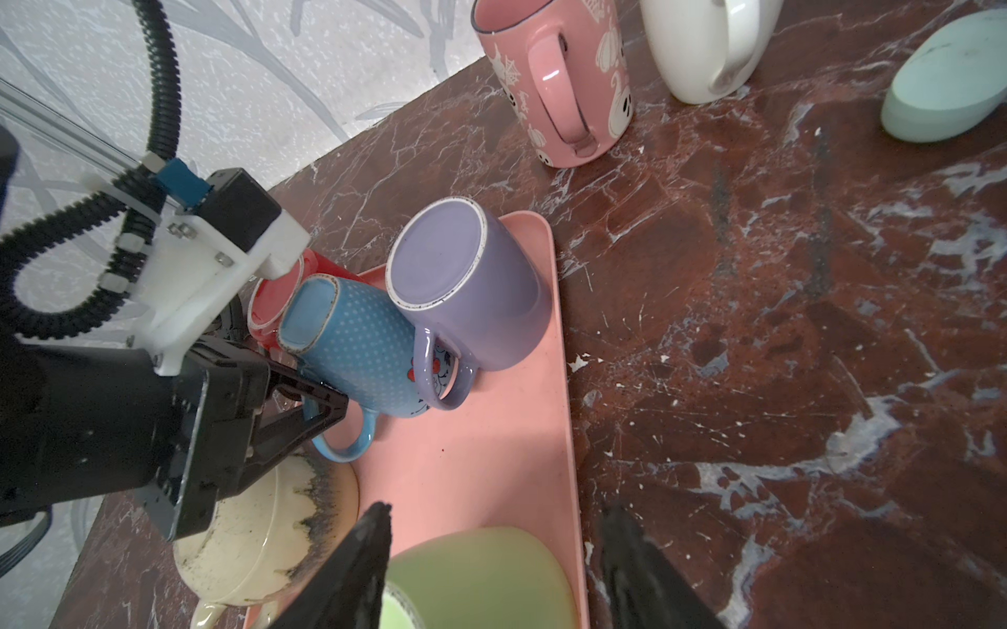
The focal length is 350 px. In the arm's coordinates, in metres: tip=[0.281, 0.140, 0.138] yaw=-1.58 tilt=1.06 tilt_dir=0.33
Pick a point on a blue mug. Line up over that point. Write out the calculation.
Blue mug: pixel (347, 335)
Spot straight below the gripper: (607, 521)
Offset right in the picture: about -0.121 m
Offset up in the picture: about 0.097 m
Picture right, in the arm's axes = (cos(yaw), sin(yaw)) = (cos(-1.58), sin(-1.58)) = (-0.009, -1.000)
Picture up, in the arm's axes = (-sin(yaw), cos(yaw)) = (1.000, -0.009)
Move = offset right * picture right + offset up * picture up = -0.121 * (-0.009, -1.000) + 0.097 * (1.000, -0.009) = (0.098, 0.120) m
New position = tip + move = (0.281, 0.140) + (0.098, 0.120) = (0.379, 0.260) m
Length of the move = sqrt(0.098^2 + 0.120^2) = 0.155 m
Lined up before the move (within 0.02 m)? 0.155 >= 0.02, so no
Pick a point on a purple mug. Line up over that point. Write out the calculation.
Purple mug: pixel (463, 282)
Spot straight below the gripper: (607, 521)
Offset right in the picture: about -0.036 m
Offset up in the picture: about 0.105 m
Picture right, in the arm's axes = (cos(yaw), sin(yaw)) = (cos(-1.58), sin(-1.58)) = (-0.009, -1.000)
Picture up, in the arm's axes = (-sin(yaw), cos(yaw)) = (1.000, -0.009)
Move = offset right * picture right + offset up * picture up = -0.036 * (-0.009, -1.000) + 0.105 * (1.000, -0.009) = (0.105, 0.035) m
New position = tip + move = (0.281, 0.140) + (0.105, 0.035) = (0.386, 0.175) m
Length of the move = sqrt(0.105^2 + 0.035^2) = 0.111 m
Lined up before the move (within 0.02 m)? 0.111 >= 0.02, so no
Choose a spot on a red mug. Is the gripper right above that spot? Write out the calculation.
Red mug: pixel (260, 313)
Spot straight below the gripper: (607, 521)
Offset right in the picture: about -0.235 m
Offset up in the picture: about 0.144 m
Picture right, in the arm's axes = (cos(yaw), sin(yaw)) = (cos(-1.58), sin(-1.58)) = (-0.009, -1.000)
Picture up, in the arm's axes = (-sin(yaw), cos(yaw)) = (1.000, -0.009)
Move = offset right * picture right + offset up * picture up = -0.235 * (-0.009, -1.000) + 0.144 * (1.000, -0.009) = (0.146, 0.234) m
New position = tip + move = (0.281, 0.140) + (0.146, 0.234) = (0.427, 0.374) m
Length of the move = sqrt(0.146^2 + 0.234^2) = 0.276 m
Lined up (within 0.02 m)? 0.276 >= 0.02, so no
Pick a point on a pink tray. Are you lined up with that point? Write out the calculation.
Pink tray: pixel (473, 466)
Spot straight below the gripper: (607, 521)
Offset right in the picture: about -0.083 m
Offset up in the picture: about 0.032 m
Picture right, in the arm's axes = (cos(yaw), sin(yaw)) = (cos(-1.58), sin(-1.58)) = (-0.009, -1.000)
Picture up, in the arm's axes = (-sin(yaw), cos(yaw)) = (1.000, -0.009)
Move = offset right * picture right + offset up * picture up = -0.083 * (-0.009, -1.000) + 0.032 * (1.000, -0.009) = (0.033, 0.083) m
New position = tip + move = (0.281, 0.140) + (0.033, 0.083) = (0.314, 0.223) m
Length of the move = sqrt(0.033^2 + 0.083^2) = 0.089 m
Lined up (within 0.02 m)? 0.089 >= 0.02, so no
